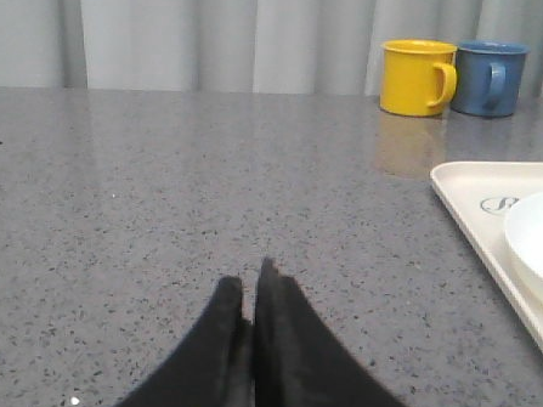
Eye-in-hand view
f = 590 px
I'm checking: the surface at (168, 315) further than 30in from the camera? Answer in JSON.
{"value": false}
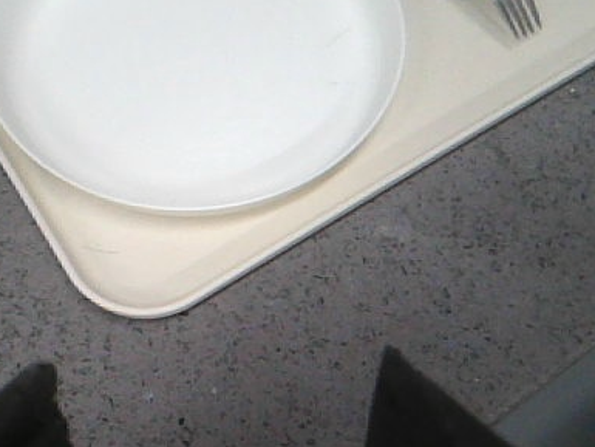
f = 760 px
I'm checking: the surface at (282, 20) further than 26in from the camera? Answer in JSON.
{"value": false}
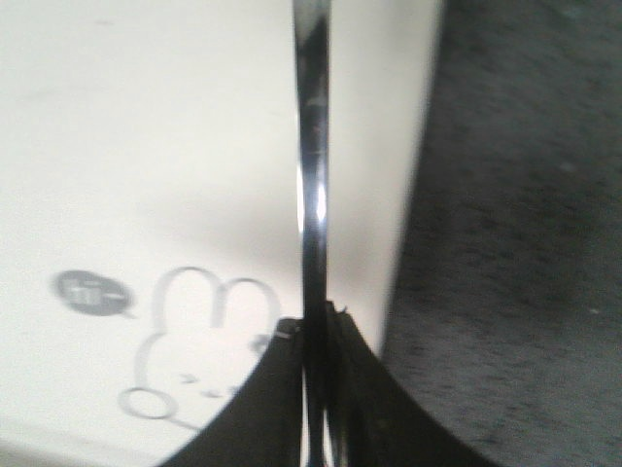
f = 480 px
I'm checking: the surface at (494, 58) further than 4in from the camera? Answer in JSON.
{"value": true}
